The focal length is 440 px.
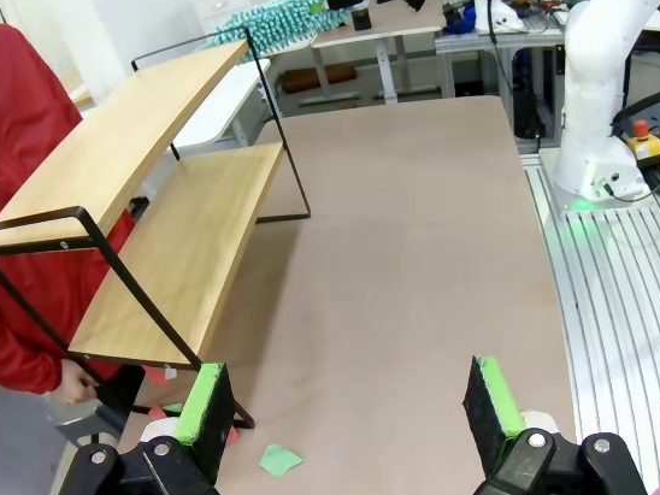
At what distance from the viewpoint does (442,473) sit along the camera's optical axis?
1.393 ft

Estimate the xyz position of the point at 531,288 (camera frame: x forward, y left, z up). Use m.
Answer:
(0.567, -0.282, -0.058)

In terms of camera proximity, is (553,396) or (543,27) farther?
(543,27)

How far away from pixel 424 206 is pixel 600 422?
1.506 feet

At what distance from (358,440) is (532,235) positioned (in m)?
0.406

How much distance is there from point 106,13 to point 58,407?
1.610 meters

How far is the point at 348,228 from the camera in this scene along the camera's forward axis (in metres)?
0.748

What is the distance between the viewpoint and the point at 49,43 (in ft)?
8.100

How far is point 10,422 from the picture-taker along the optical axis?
1712mm

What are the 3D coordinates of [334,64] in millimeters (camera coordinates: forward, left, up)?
(3309, -31, 1470)

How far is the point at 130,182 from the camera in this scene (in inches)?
13.17

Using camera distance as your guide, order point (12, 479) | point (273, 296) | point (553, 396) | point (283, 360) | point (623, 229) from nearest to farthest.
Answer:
point (553, 396) < point (283, 360) < point (273, 296) < point (623, 229) < point (12, 479)

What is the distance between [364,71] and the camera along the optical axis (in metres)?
3.329

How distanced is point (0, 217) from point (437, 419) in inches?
21.11

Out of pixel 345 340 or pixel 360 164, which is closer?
pixel 345 340

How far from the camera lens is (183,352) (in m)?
0.397

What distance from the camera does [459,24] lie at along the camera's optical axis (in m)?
1.761

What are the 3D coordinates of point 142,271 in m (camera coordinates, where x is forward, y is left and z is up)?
(0.535, 0.244, -0.032)

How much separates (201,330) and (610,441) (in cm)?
41.2

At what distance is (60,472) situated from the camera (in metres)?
1.466

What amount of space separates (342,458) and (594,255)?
2.003ft

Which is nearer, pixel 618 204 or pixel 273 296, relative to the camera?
pixel 273 296

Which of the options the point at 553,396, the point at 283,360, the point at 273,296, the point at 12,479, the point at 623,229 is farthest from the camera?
the point at 12,479
